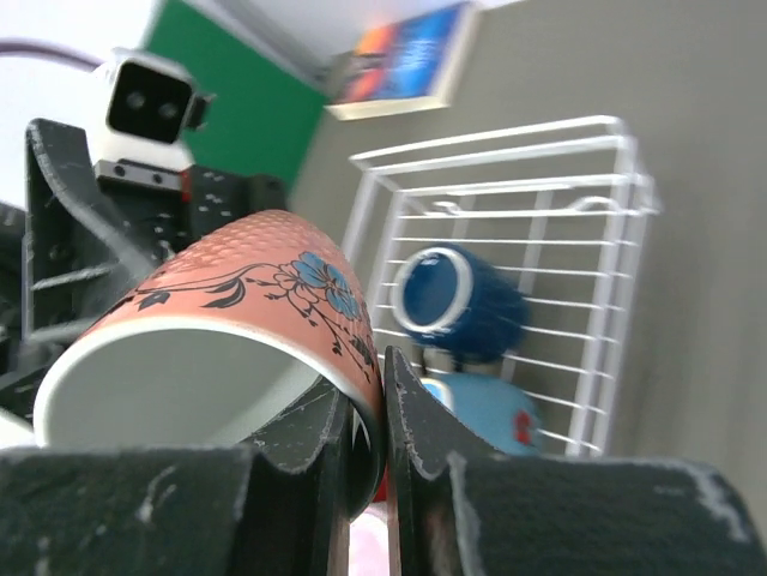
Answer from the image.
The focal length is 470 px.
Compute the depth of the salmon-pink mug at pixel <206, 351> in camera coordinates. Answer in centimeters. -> It's roughly 15 centimeters from the lens.
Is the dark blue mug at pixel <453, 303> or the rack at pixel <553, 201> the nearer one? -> The closer one is the dark blue mug.
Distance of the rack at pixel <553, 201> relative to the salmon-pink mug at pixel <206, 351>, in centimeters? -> Approximately 40 centimeters.
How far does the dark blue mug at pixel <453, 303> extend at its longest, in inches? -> Estimated 5 inches.
